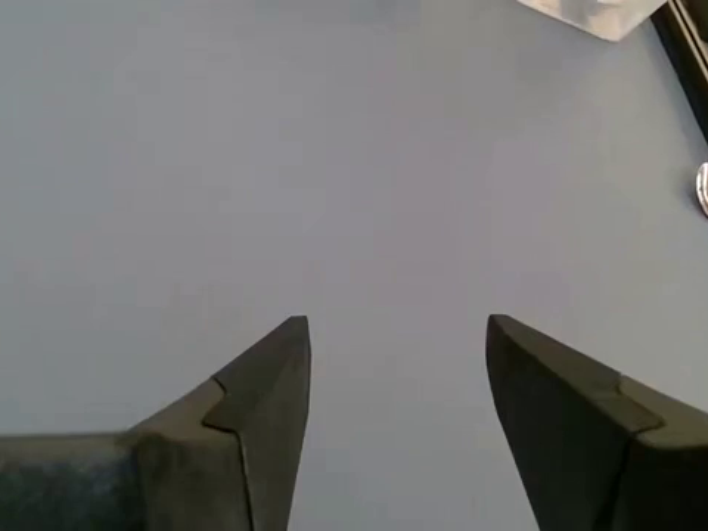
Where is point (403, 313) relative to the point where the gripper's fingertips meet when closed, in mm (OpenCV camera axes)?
(13, 3, 107)

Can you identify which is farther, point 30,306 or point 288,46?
point 288,46

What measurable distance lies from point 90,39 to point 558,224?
10.29 inches

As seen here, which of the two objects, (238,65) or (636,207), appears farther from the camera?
(636,207)

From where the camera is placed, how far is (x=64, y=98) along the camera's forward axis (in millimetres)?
204

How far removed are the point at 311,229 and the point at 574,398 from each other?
0.525 feet

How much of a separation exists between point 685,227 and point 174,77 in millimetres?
329

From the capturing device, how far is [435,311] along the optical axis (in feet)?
0.728

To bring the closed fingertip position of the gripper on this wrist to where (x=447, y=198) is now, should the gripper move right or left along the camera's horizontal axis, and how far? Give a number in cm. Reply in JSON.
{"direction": "right", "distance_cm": 4.1}

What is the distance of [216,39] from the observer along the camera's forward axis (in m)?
0.250

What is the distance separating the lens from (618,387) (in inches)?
2.84

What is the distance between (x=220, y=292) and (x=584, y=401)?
0.488 ft

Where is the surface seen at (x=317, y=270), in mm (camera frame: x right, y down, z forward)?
(-16, 2, 210)

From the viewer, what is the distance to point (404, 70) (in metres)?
0.293

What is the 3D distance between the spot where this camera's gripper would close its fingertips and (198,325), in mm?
99

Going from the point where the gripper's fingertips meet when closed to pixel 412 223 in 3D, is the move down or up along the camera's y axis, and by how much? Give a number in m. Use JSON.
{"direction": "up", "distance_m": 0.040}

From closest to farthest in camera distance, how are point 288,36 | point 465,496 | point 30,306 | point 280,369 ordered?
point 280,369 < point 30,306 < point 465,496 < point 288,36

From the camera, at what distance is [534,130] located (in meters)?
0.312

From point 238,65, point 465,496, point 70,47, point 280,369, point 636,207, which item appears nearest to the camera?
point 280,369

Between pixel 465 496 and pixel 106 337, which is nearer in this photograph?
pixel 106 337

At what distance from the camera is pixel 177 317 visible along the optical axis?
18.0 cm

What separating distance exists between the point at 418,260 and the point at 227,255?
0.089 m

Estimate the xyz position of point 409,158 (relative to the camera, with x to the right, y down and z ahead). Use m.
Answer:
(0.030, -0.058, 0.261)

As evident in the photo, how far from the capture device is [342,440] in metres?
0.181

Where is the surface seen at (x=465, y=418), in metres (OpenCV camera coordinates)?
(0.047, 0.064, 0.203)

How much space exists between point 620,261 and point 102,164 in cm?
27.8

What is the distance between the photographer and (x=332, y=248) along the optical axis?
0.218m
